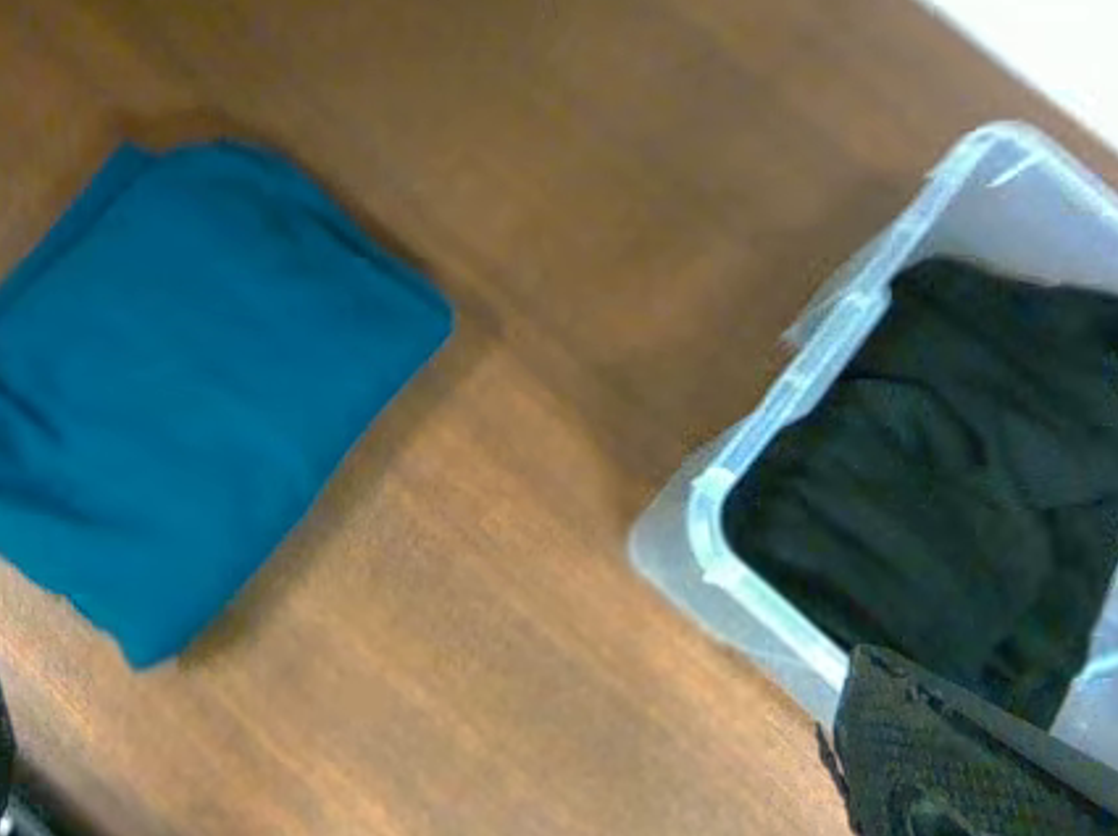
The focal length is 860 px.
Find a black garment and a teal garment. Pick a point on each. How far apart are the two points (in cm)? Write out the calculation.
Black garment: at (935, 511), depth: about 39.1 cm
Teal garment: at (127, 421), depth: about 40.3 cm
Gap in the image plane: about 37.8 cm
Depth gap = 40.3 - 39.1 = 1.2 cm
Distance = sqrt(gap in the image plane^2 + depth gap^2) = sqrt(37.8^2 + 1.2^2) = 37.8 cm
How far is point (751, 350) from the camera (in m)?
0.510
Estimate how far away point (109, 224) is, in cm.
43.0
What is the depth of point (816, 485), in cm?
39.0
